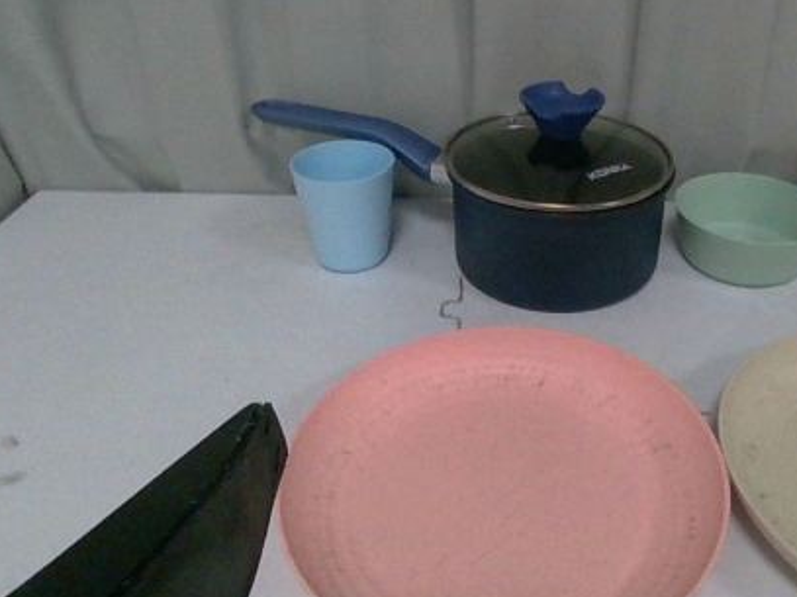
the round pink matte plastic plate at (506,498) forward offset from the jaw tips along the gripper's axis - 21.9 cm.
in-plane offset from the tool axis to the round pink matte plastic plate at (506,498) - 1.2 cm left, then 25.9 cm down.
